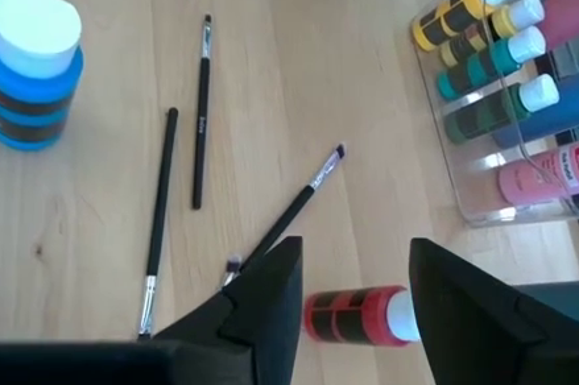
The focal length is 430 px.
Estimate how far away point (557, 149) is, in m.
0.42
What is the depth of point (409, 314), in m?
0.22
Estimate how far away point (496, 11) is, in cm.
39.4
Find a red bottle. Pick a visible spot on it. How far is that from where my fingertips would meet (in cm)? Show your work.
Where the fingertips would meet: pixel (363, 256), depth ≈ 10.9 cm
Red bottle: pixel (355, 315), depth ≈ 24.7 cm
Forward = object depth - fingertip depth = 24.7 - 10.9 = 13.8 cm
Right of the fingertips ≈ 0.9 cm
Down from the fingertips ≈ 5.8 cm
Distance = √(forward² + right² + down²) = √(13.8² + 0.9² + 5.8²) = 15.0 cm
